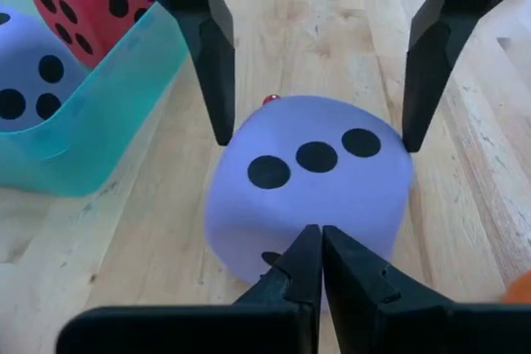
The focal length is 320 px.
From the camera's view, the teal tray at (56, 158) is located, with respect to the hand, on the left.
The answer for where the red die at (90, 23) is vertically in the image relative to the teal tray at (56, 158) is up.
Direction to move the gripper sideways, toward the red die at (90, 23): left.
